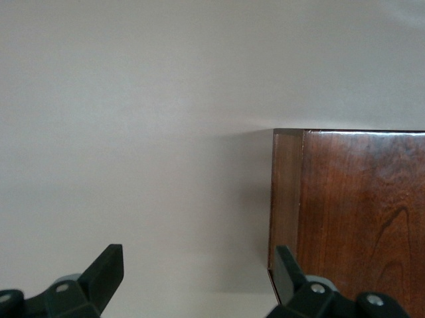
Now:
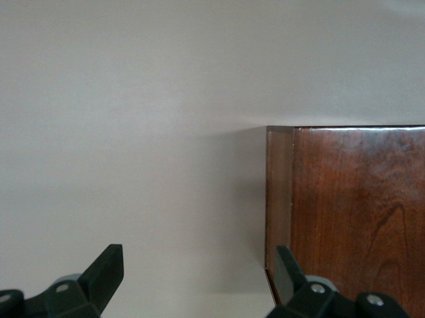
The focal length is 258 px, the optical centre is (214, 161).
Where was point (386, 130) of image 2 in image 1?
[393, 134]
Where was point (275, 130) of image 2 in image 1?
[282, 133]
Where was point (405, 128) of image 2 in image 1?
[411, 134]
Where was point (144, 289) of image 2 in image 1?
[148, 287]
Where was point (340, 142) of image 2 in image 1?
[348, 145]
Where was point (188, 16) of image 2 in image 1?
[201, 19]
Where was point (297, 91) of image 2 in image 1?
[305, 95]
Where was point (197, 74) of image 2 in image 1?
[207, 76]
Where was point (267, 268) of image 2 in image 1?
[270, 268]
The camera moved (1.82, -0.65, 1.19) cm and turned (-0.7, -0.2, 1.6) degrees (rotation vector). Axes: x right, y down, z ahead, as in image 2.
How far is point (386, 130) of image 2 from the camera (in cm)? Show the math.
Match in image 1: (393, 134)
Lens distortion: small
Without the rotation = (393, 134) rotated by (0.7, 0.2, -1.6) degrees = (394, 126)
Disparity in x = 394 − 386 = 8 px, too small to triangulate
Depth ≈ 36.1 cm
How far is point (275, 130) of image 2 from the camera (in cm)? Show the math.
Match in image 1: (282, 133)
Lens distortion: small
Without the rotation = (282, 133) rotated by (0.7, 0.2, -1.6) degrees = (282, 128)
Disparity in x = 282 − 275 = 7 px, too small to triangulate
Depth ≈ 49.5 cm
